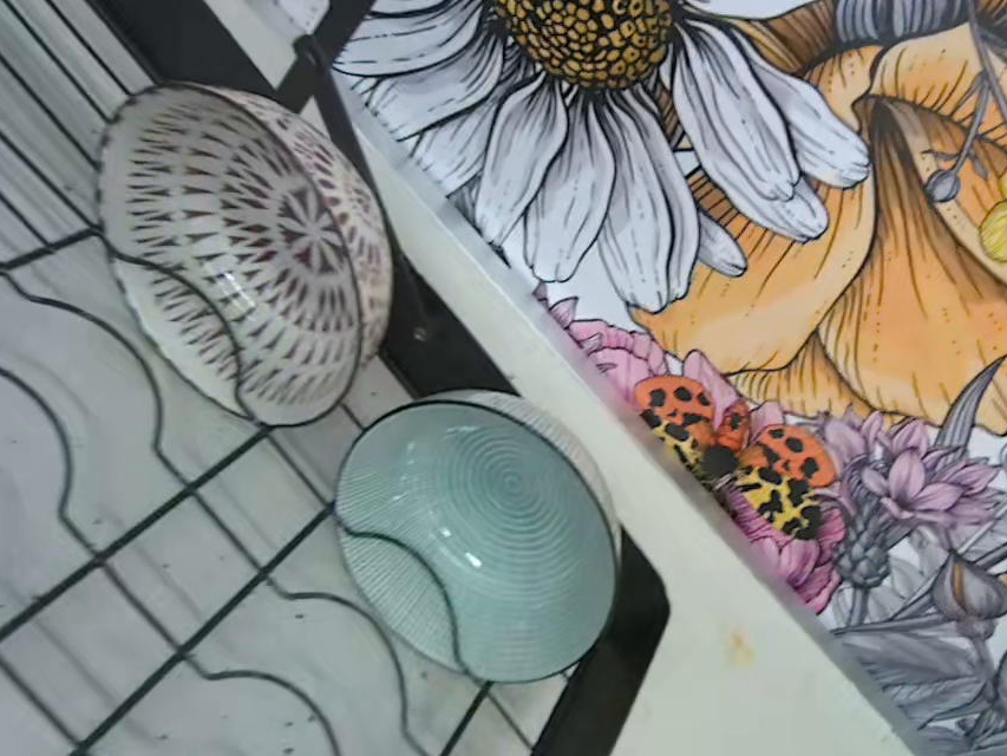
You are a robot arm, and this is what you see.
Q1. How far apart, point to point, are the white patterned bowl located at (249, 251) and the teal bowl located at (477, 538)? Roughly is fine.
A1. The vector from the white patterned bowl located at (249, 251) to the teal bowl located at (477, 538) has a length of 6 inches.

